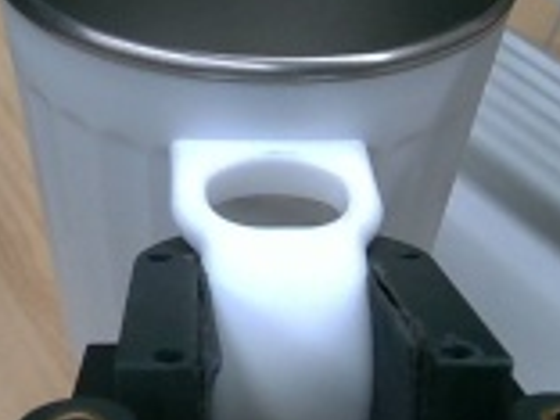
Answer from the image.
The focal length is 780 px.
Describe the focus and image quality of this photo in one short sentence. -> The image is soft and low in resolution, with blurred fine detail.
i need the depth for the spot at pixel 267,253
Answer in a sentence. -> The spot at pixel 267,253 sits about 3.3 in away.
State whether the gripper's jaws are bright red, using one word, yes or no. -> No
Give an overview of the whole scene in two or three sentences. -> Black gripper jaws hold a smooth white object with an oval opening at its top. Behind it stands a large pale container with a shiny metallic rim and a dark interior. A wood-grain surface shows on the left, and a pale ridged object is on the right.
